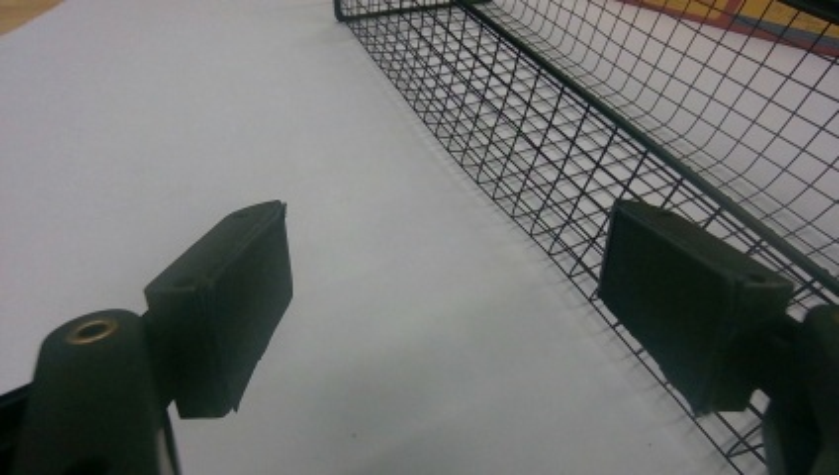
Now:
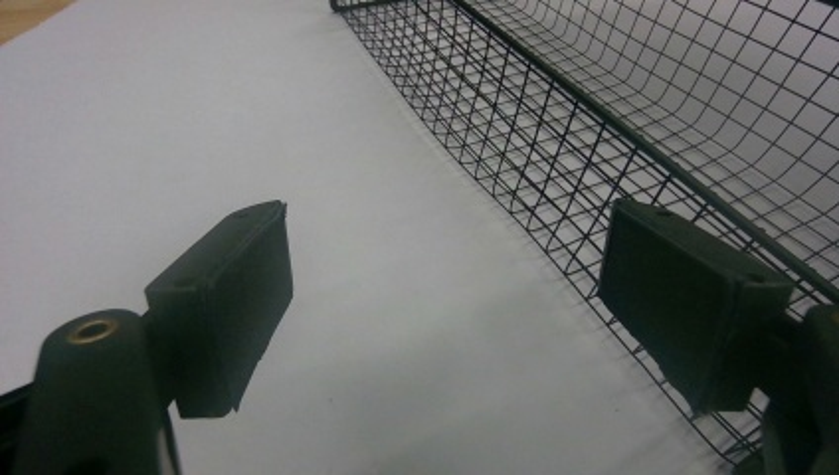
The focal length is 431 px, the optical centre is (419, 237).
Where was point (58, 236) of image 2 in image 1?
[52, 252]
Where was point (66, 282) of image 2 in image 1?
[61, 303]
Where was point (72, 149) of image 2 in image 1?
[66, 157]
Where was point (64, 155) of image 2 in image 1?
[57, 163]
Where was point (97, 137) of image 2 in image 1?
[94, 145]
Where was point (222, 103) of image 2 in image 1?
[226, 113]
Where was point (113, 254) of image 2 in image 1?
[113, 272]
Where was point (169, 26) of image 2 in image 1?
[168, 30]
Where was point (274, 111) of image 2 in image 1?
[281, 123]
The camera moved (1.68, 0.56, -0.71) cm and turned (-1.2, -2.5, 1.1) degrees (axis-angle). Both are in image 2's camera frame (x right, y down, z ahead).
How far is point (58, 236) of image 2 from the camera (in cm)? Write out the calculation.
In image 1: (52, 252)
Lens distortion: small
With the camera's turn undone = (52, 252) rotated by (1.2, 2.5, -1.1) degrees = (84, 249)
Disparity in x = 84 - 58 = 26 px
Pixels from centre = 84 - 419 = -335 px
Depth = (focal length * move right - pixels from centre * move ahead) / disparity = (431 * 1.68 - (-335) * (-0.71)) / 26 = (724.08 - 237.85) / 26 = 486.23 / 26 = 18.7 cm
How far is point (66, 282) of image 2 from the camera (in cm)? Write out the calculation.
In image 1: (61, 303)
Lens distortion: small
With the camera's turn undone = (61, 303) rotated by (1.2, 2.5, -1.1) degrees = (94, 298)
Disparity in x = 94 - 66 = 28 px
Pixels from centre = 94 - 419 = -325 px
Depth = (focal length * move right - pixels from centre * move ahead) / disparity = (431 * 1.68 - (-325) * (-0.71)) / 28 = (724.08 - 230.75) / 28 = 493.33 / 28 = 17.6 cm
